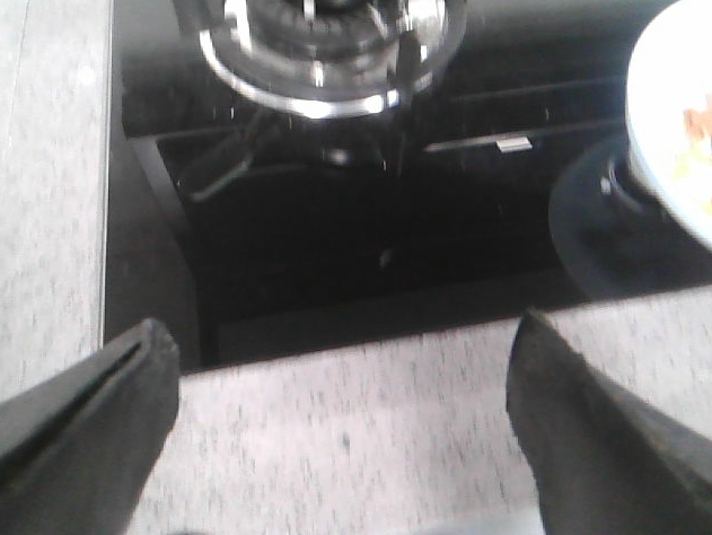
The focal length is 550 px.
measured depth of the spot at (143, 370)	90 mm
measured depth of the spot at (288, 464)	254 mm
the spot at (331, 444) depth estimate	258 mm
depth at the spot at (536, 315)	105 mm
